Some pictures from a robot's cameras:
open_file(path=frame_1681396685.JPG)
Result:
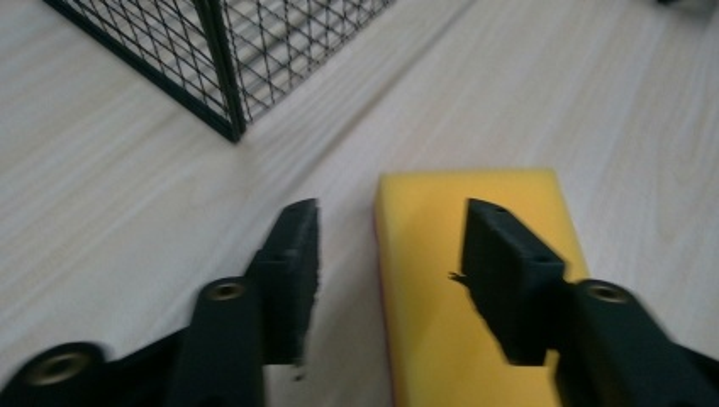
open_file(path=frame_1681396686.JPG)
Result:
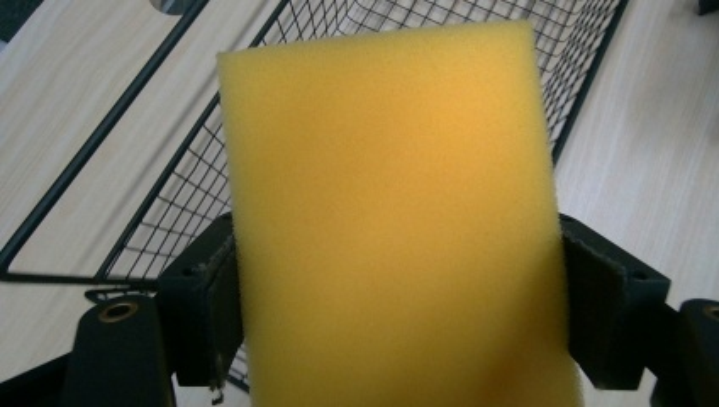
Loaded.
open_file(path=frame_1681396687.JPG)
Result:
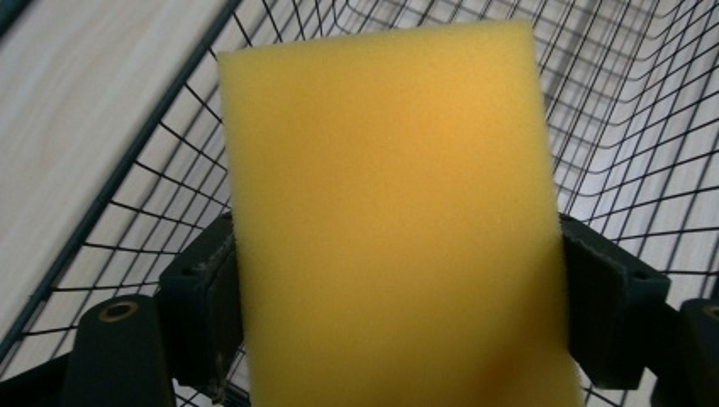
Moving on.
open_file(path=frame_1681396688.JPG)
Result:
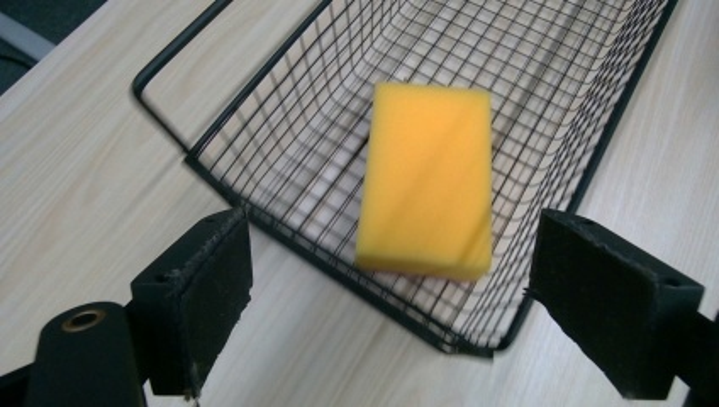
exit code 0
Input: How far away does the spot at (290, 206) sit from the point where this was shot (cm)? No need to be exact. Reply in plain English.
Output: I'd say 23 centimetres.
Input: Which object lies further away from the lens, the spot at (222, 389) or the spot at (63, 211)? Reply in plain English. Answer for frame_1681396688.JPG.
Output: It's the spot at (63, 211).
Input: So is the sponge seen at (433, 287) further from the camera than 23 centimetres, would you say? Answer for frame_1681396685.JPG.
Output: No
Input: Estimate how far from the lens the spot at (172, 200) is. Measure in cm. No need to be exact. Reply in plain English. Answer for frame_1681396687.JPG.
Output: Looks like 17 centimetres.
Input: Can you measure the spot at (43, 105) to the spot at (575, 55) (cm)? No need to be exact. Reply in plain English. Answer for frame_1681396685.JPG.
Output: roughly 28 centimetres
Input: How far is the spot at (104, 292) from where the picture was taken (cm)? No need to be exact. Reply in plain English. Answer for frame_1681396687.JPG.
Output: It's 16 centimetres away.
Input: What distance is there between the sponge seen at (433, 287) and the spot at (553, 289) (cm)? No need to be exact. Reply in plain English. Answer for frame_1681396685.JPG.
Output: Best guess: 4 centimetres.
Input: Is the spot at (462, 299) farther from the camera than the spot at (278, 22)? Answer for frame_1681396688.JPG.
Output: No
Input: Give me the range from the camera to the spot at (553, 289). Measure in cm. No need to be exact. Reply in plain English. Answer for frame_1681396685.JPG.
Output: Roughly 7 centimetres.
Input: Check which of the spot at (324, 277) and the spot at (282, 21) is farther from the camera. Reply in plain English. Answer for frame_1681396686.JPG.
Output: The spot at (282, 21) is more distant.
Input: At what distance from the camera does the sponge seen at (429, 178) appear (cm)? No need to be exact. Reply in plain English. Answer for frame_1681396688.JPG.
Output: 20 centimetres or so.
